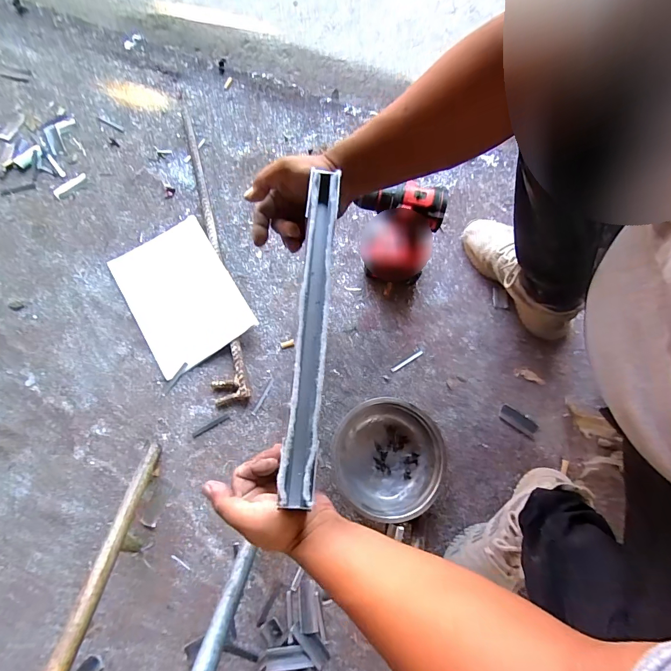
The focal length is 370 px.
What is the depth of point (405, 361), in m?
0.749
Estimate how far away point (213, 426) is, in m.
0.713
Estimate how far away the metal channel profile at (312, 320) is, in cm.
39.7
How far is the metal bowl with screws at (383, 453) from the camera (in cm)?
67.8
